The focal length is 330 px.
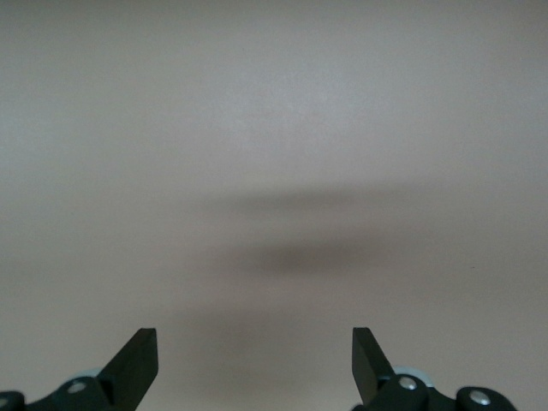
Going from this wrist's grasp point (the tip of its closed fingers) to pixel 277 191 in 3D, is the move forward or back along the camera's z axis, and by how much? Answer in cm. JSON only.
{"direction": "forward", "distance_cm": 30.9}

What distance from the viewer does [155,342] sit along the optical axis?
0.497 feet

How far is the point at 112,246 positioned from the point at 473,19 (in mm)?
583

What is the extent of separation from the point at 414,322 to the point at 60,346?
1.825 feet

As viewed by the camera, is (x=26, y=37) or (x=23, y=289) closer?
(x=26, y=37)

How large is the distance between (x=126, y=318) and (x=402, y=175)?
1.525 ft

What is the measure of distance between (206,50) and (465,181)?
0.40 m

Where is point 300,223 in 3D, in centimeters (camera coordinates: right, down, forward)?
(3.4, 2.1, 48.1)

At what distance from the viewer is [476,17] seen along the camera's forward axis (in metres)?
0.42

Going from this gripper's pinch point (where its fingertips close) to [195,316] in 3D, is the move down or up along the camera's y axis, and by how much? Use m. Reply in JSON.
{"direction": "down", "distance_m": 0.102}

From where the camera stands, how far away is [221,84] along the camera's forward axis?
450mm

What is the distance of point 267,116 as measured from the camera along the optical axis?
0.46 meters

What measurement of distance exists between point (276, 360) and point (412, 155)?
36.5cm

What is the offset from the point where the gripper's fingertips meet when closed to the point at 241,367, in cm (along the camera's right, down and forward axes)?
(-4.5, 18.5, 35.1)

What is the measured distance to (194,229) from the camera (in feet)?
1.60

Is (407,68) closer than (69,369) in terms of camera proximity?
Yes

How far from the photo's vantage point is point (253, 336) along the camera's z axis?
0.51m

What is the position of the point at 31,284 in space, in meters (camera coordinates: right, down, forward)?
(-0.382, 0.117, 0.511)

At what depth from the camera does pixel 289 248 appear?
1.600ft

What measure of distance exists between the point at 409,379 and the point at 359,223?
15.03 inches

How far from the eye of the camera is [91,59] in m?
0.45

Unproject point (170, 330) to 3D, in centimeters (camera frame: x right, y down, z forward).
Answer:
(-16.4, 18.8, 51.2)

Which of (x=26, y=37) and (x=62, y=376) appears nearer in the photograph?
(x=26, y=37)

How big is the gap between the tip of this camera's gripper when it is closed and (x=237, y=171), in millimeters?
330

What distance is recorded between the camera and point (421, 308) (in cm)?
49.3
